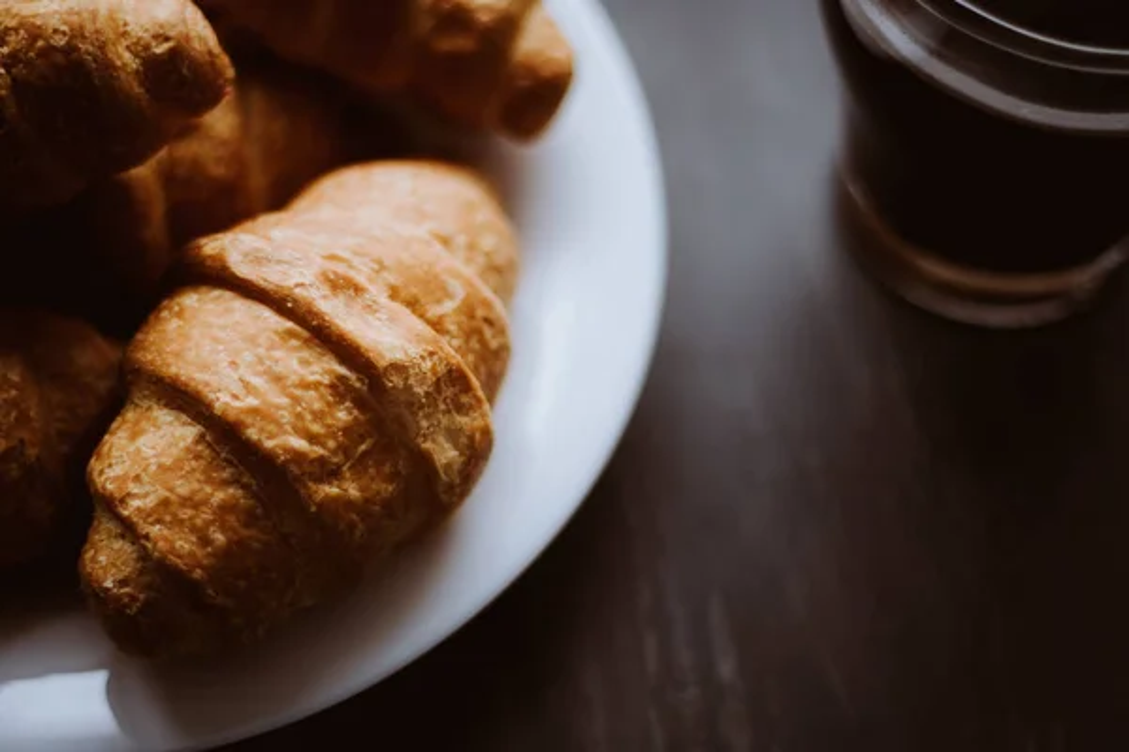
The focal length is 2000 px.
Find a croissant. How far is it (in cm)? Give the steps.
Pixel: (298, 407)
Opposite edges: (121, 643), (475, 177)
Size in pixels = sqrt((475 - 121)**2 + (643 - 177)**2) = 585 px
Actual size ~ 11.0 cm
Distance from the camera = focal length * actual size / size in pixels = 2000 * 11.0 / 585 = 37.6 cm
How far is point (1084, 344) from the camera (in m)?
0.485
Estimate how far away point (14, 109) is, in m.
0.372
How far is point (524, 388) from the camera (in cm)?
42.5
